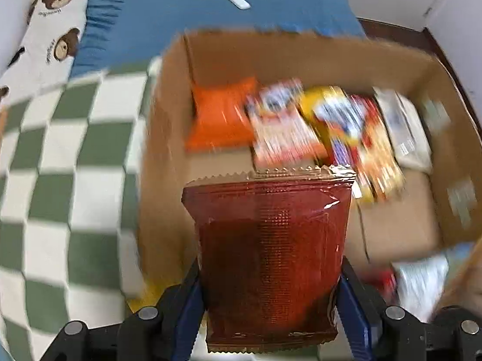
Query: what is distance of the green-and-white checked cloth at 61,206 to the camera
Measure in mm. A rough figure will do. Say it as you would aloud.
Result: two hundred seventy-seven millimetres
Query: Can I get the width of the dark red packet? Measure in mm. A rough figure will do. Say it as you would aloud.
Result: fifty-three millimetres
